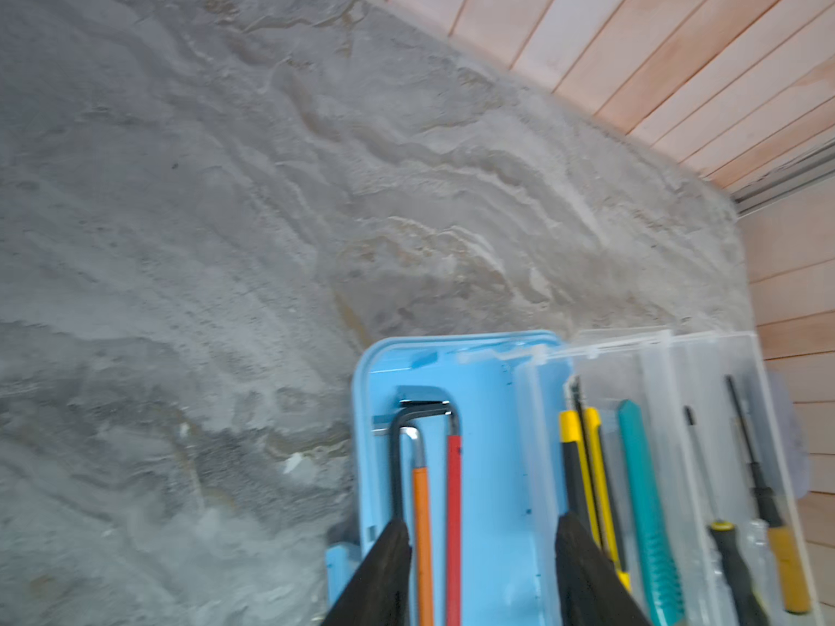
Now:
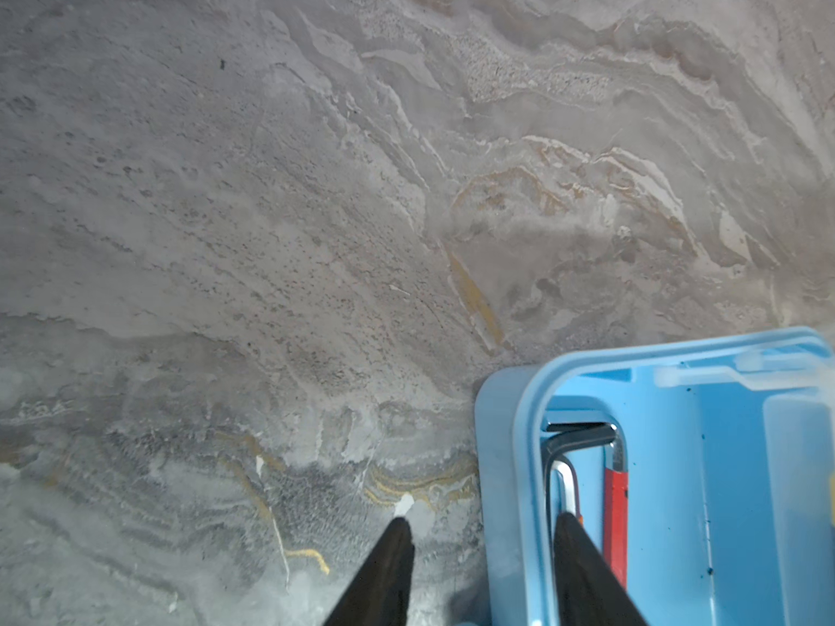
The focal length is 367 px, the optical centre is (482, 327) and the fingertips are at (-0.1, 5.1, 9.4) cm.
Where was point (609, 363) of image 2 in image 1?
[414, 343]
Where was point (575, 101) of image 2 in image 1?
[425, 195]
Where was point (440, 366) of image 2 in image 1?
[325, 364]
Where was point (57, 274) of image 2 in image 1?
[41, 295]
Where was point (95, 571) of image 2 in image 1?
[48, 505]
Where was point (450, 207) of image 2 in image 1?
[335, 259]
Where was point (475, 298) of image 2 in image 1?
[352, 319]
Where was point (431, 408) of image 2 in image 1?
[317, 393]
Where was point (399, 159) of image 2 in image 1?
[299, 228]
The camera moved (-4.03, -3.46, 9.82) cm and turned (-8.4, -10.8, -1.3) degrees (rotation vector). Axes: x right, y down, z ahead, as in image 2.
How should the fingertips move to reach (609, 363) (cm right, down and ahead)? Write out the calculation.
Match in image 1: (414, 343)
Lens distortion: small
With the camera's turn undone = (414, 343) rotated by (8.4, 10.8, 1.3) degrees = (484, 288)
Disparity in x = 484 - 609 = -125 px
Pixels from centre = 484 - 482 = 2 px
Depth = (focal length · move right - pixels from centre · move ahead) / disparity = (367 · (-4.03) - 2 · 9.82) / (-125) = (-1479.01 - 19.64) / (-125) = -1498.65 / (-125) = 12.0 cm
Right of the camera = (x - centre x) · depth / focal length = (609 - 482) · 12.0 / 367 = 4.2 cm
Down from the camera = (y - centre y) · depth / focal length = (363 - 327) · 12.0 / 367 = 1.2 cm
From the fingertips = (right, down, depth) - fingertips = (4.2, 1.2, 12.0) - (-0.1, 5.1, 9.4) = (4.3, -3.9, 2.6) cm
Between the fingers? no
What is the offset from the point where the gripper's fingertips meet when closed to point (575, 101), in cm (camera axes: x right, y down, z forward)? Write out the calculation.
Match in image 1: (425, 195)
Lens distortion: small
With the camera's turn undone = (425, 195) rotated by (8.4, 10.8, 1.3) degrees = (497, 132)
Disparity in x = 497 - 575 = -78 px
Pixels from centre = 497 - 482 = 15 px
Depth = (focal length · move right - pixels from centre · move ahead) / disparity = (367 · (-4.03) - 15 · 9.82) / (-78) = (-1479.01 - 147.3) / (-78) = -1626.31 / (-78) = 20.9 cm
Right of the camera ≈ 5.3 cm
Down from the camera ≈ -12.1 cm
From the fingertips = (right, down, depth) - fingertips = (5.3, -12.1, 20.9) - (-0.1, 5.1, 9.4) = (5.4, -17.2, 11.5) cm
Between the fingers? no
